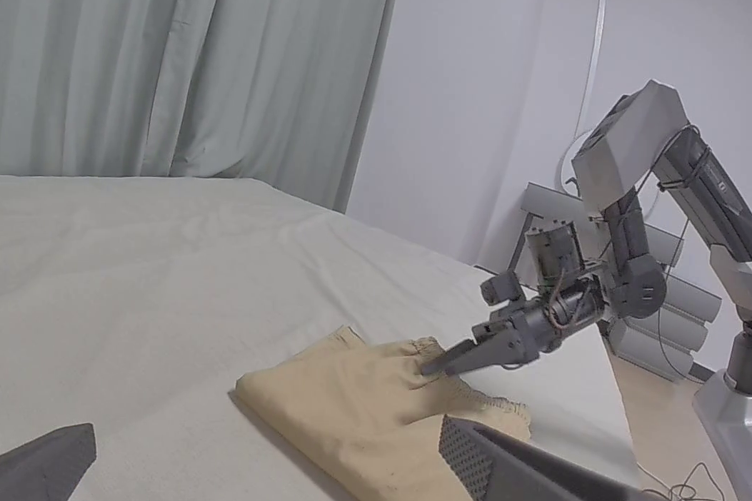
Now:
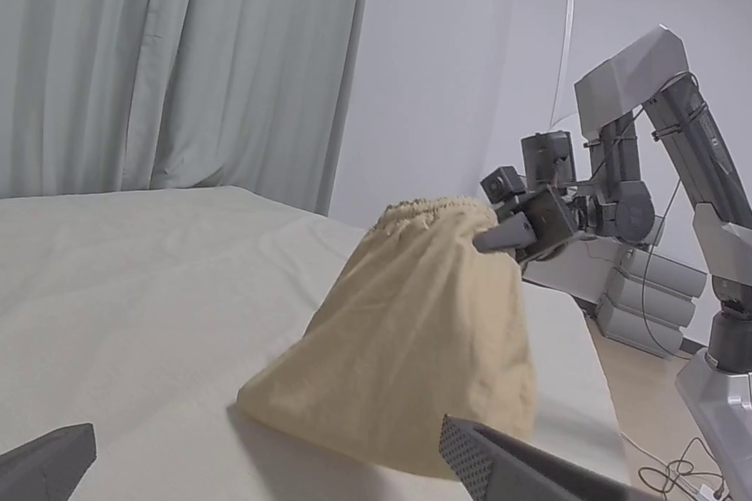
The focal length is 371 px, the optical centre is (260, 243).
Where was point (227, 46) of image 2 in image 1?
[255, 38]
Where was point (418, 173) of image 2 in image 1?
[438, 177]
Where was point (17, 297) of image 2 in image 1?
[33, 273]
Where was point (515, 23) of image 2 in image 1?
[544, 32]
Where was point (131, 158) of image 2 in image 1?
[153, 144]
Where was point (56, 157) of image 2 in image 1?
[77, 138]
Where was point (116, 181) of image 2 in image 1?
[136, 166]
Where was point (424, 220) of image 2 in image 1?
moved
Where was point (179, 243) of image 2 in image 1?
[198, 231]
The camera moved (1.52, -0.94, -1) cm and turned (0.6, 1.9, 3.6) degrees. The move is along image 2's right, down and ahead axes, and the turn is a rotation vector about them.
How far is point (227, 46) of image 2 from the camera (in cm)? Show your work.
Same point in image 1: (255, 38)
Lens distortion: too large to triangulate
Depth ≈ 140.1 cm
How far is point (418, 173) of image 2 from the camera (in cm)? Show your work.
Same point in image 1: (438, 177)
Lens distortion: too large to triangulate
Depth ≈ 202.8 cm
